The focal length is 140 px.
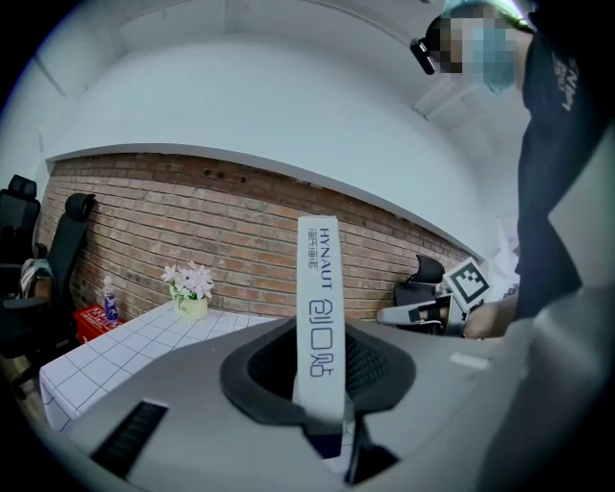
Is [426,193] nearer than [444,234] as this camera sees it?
Yes

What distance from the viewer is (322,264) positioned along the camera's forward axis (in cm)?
8.9

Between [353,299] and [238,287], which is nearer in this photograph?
[238,287]

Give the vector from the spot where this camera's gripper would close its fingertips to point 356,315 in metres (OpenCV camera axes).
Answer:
(0.260, 0.349, 0.652)

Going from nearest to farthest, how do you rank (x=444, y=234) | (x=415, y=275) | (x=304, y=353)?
1. (x=304, y=353)
2. (x=415, y=275)
3. (x=444, y=234)

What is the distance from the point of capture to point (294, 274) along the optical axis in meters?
0.683

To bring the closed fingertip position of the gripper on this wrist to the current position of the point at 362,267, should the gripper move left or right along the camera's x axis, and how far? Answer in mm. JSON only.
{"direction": "right", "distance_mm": 298}

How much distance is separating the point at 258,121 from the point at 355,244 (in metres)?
0.804

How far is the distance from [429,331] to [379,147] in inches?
37.52

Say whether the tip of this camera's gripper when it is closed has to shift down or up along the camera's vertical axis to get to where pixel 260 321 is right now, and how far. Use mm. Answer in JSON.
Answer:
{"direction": "down", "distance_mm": 278}

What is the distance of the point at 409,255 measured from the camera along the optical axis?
3.020 feet

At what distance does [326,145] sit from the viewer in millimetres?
632

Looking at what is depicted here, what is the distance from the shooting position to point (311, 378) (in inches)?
2.63

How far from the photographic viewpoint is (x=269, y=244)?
661 millimetres

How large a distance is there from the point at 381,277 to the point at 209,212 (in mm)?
1005

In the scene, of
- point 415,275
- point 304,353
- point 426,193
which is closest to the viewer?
point 304,353

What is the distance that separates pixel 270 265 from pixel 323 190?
479mm

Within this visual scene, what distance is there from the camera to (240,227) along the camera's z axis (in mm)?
630

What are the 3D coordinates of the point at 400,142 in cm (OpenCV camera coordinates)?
(65.4, -74.0, 81.3)

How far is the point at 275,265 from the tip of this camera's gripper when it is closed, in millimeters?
577

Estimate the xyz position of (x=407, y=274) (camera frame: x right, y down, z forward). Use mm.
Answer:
(699, 205, 903)

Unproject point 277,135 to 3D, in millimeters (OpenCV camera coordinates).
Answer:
(-146, -503, 566)

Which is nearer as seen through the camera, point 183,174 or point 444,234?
point 183,174

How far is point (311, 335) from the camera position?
0.249ft

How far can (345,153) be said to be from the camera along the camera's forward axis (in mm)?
660

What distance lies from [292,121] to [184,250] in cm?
80.7

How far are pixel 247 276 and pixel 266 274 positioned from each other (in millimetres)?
88
